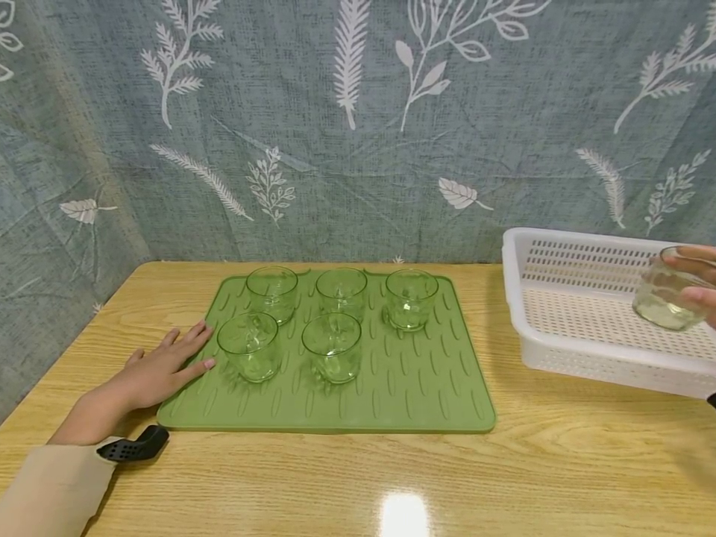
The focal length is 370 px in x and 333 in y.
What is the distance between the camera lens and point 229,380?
475 mm

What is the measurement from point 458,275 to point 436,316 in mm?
125

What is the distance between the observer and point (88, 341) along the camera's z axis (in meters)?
0.54

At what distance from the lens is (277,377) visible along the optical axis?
477 millimetres

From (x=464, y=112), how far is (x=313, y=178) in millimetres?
241

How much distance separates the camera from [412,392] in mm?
467

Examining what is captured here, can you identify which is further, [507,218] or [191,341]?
[507,218]

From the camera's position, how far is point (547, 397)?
1.548ft

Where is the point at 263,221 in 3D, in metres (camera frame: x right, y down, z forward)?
(-0.165, -0.091, 0.637)

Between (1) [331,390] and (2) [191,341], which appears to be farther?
(2) [191,341]

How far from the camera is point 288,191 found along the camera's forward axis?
59.5 cm

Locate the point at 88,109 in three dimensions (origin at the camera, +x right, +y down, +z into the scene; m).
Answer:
(-0.385, -0.252, 0.513)

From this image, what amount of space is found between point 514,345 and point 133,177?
65.9cm

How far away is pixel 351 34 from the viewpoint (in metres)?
0.45

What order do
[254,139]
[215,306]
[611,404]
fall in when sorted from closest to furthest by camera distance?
[611,404], [254,139], [215,306]

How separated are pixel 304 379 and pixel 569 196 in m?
0.52

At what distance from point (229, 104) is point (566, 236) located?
1.842 ft

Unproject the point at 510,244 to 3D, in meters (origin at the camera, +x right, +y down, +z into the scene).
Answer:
(0.232, -0.040, 0.570)

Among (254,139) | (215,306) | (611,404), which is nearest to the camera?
(611,404)

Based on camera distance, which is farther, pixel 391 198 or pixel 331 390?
pixel 391 198

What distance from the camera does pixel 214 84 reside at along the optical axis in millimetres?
491

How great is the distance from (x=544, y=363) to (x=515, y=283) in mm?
116

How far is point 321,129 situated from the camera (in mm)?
524
